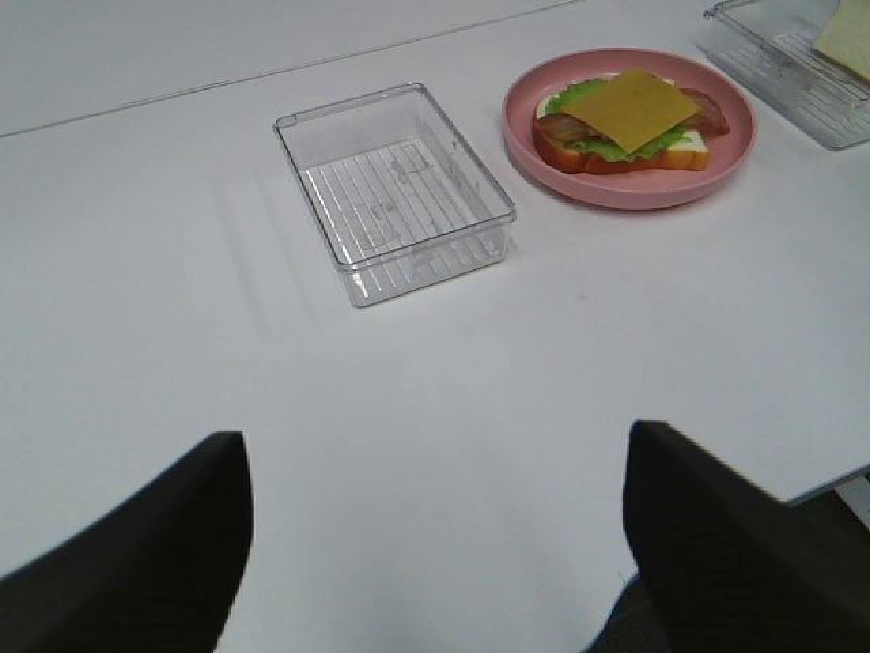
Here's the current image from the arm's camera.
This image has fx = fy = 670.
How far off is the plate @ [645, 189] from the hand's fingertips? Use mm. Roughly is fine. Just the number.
442
